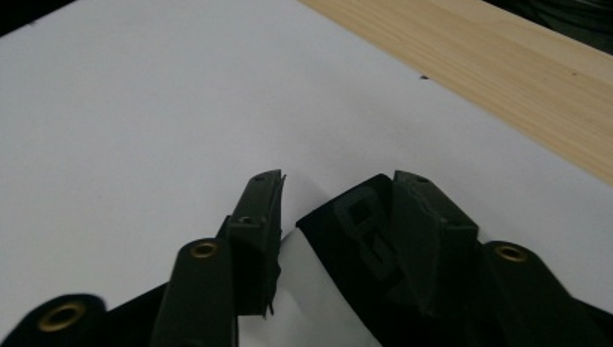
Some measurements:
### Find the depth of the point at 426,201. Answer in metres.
Approximately 0.077 m.

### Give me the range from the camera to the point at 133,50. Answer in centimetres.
Approximately 17.9 cm.

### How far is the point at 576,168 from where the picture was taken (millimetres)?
Approximately 119 mm.

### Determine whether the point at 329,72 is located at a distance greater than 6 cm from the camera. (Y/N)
Y.

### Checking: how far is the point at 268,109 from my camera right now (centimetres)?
Approximately 14.7 cm.

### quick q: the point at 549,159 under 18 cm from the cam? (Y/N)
Y.

